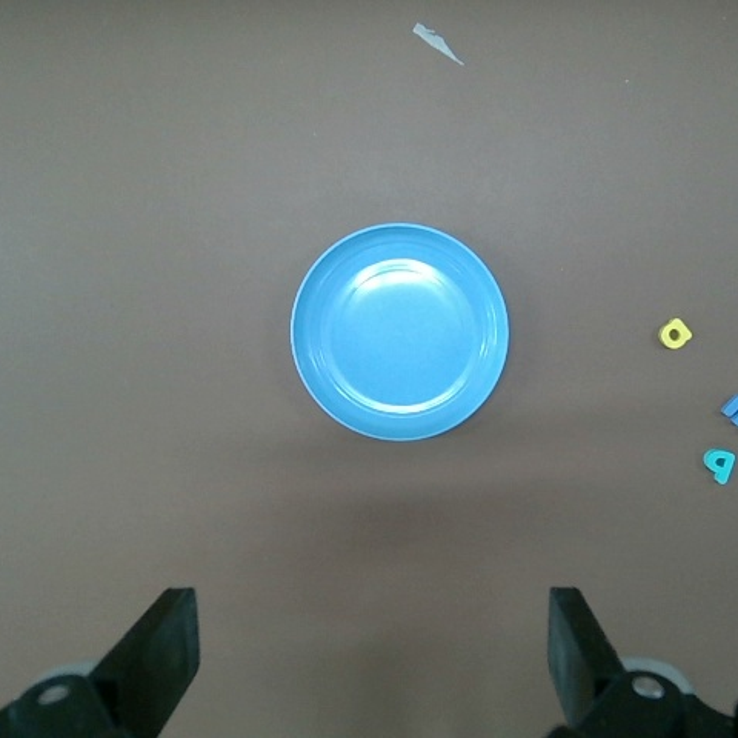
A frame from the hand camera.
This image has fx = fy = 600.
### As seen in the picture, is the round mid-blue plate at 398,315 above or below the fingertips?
above

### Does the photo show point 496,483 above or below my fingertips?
above

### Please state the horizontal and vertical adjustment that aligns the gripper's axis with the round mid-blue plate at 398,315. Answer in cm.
0.3 to the left and 8.3 up

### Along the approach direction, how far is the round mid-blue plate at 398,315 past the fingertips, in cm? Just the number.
40.2

